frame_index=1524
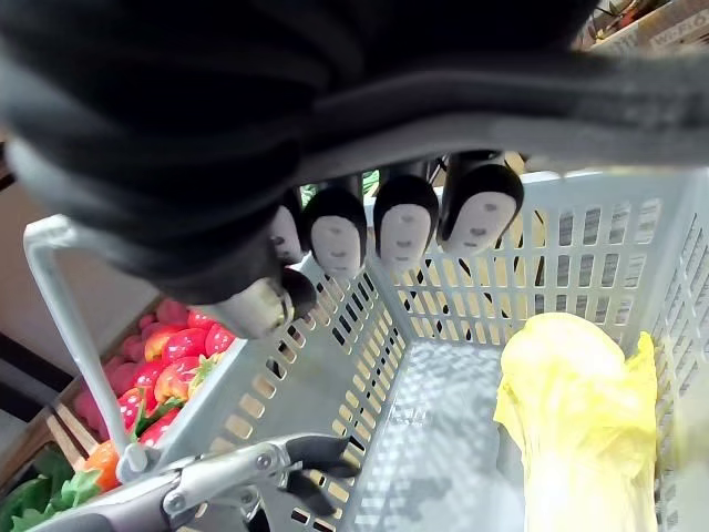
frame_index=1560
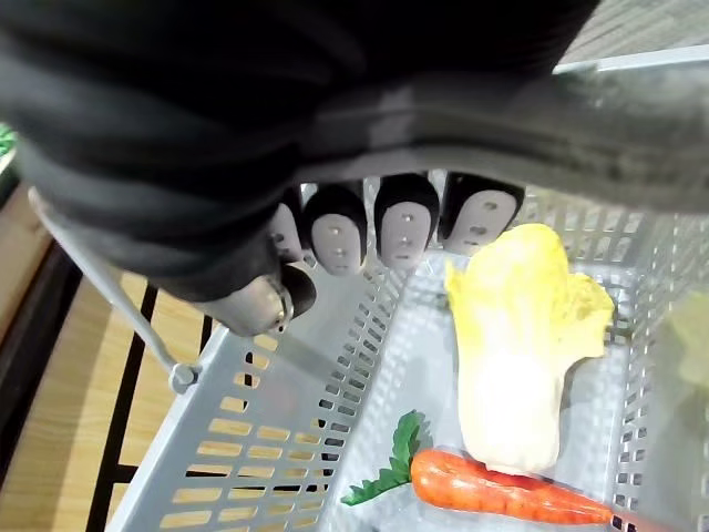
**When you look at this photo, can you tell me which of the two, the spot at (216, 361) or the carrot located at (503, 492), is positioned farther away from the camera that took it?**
The carrot located at (503, 492).

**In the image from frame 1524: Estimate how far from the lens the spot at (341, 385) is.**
28.2cm.

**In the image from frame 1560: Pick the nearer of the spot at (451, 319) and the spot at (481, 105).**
The spot at (481, 105).

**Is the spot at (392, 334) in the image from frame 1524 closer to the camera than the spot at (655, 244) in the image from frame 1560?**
No.

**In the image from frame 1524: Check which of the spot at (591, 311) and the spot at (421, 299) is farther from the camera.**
The spot at (421, 299).

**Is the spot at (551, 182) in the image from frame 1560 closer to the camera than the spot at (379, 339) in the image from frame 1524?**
Yes.

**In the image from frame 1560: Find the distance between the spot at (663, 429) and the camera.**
14.3cm.

